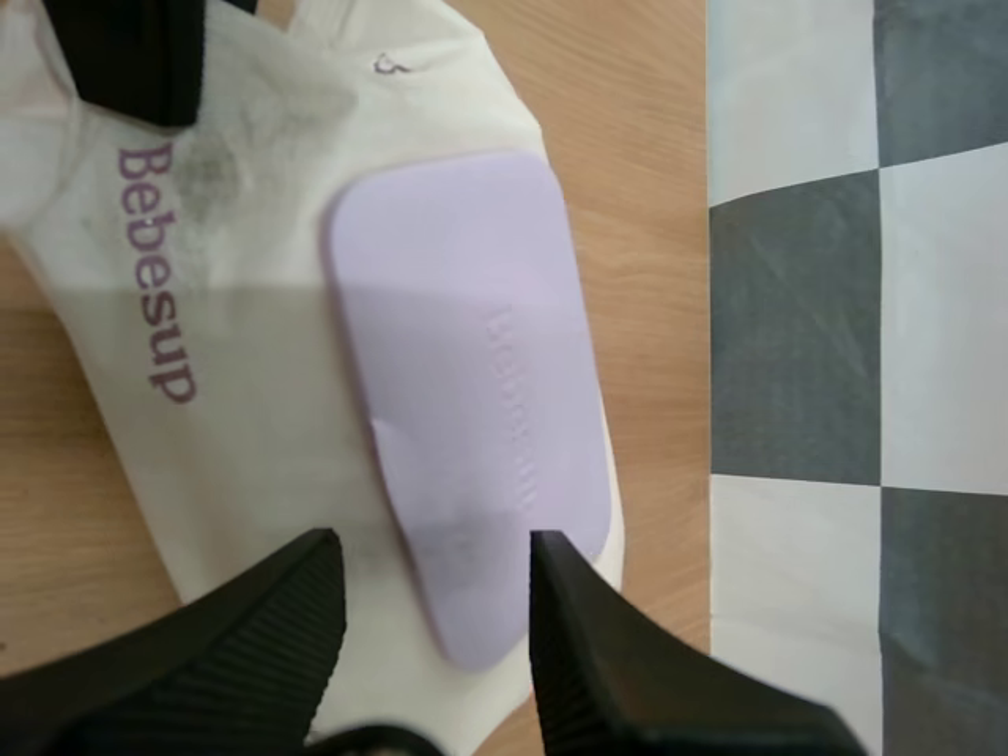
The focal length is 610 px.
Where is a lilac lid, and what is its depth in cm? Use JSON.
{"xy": [474, 396], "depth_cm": 14.3}
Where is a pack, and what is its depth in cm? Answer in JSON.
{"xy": [238, 315], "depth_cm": 11.9}
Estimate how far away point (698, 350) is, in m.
0.348
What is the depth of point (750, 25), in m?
0.347
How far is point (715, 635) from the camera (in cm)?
34.3
